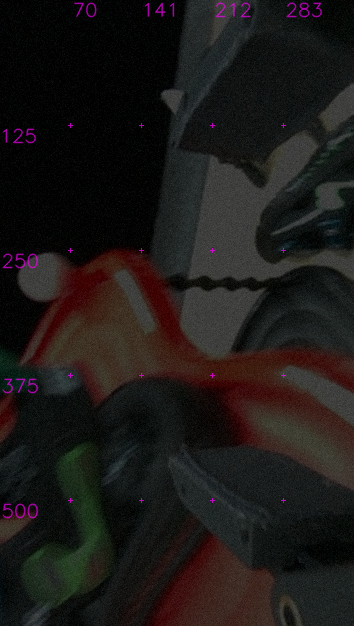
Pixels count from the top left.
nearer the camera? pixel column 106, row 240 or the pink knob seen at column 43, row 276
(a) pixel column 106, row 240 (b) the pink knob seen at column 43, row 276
b
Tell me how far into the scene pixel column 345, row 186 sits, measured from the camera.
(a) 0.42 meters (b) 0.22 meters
a
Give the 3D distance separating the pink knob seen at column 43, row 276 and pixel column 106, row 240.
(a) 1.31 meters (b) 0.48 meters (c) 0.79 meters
a
